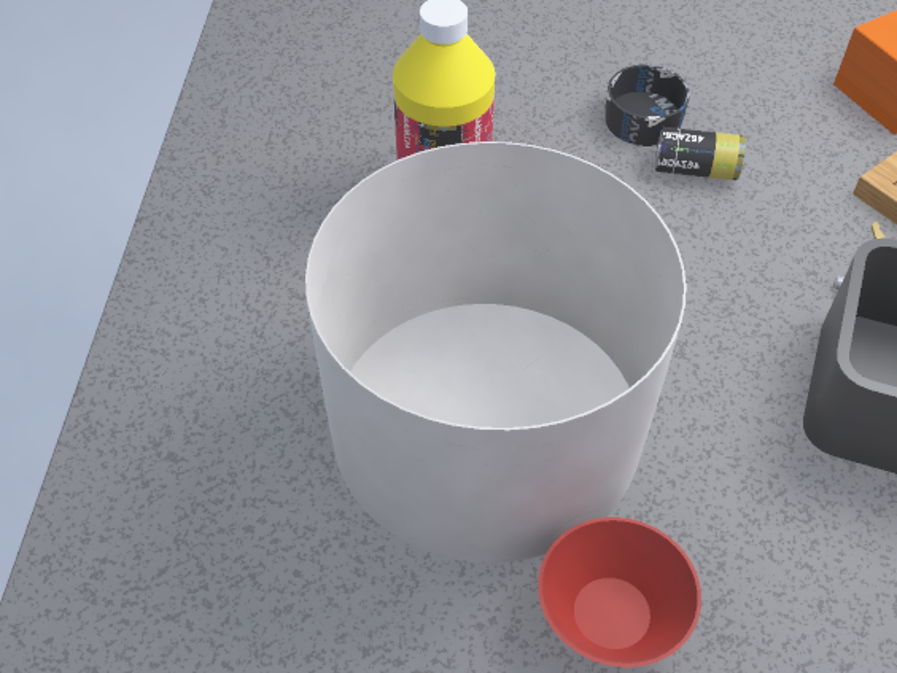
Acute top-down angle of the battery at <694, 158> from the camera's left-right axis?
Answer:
Approximately 9°.
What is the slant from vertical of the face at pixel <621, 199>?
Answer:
Approximately 0°.
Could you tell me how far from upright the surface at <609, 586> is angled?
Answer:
Approximately 88°.
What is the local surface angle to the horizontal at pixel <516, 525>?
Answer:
Approximately 89°.
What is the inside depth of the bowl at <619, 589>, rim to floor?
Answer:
Approximately 32 mm.
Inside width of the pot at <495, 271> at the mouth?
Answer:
Approximately 197 mm.
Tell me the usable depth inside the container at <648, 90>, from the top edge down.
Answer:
Approximately 24 mm.
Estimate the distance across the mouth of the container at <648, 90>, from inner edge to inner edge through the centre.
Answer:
Approximately 59 mm.
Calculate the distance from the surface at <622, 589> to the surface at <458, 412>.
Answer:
Approximately 155 mm.
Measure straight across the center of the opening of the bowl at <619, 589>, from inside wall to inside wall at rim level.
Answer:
Approximately 84 mm.
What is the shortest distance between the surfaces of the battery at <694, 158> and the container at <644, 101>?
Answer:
Approximately 5 mm.
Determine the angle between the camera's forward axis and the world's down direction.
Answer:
Approximately 38°.
